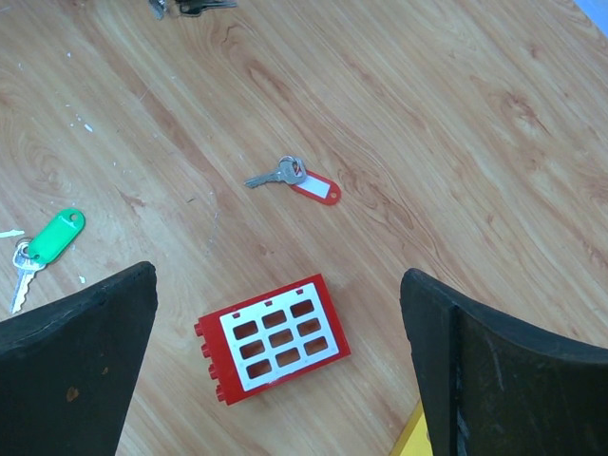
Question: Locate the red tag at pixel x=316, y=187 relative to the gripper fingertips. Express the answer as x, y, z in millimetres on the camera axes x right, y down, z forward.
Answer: (25, -51, 203)

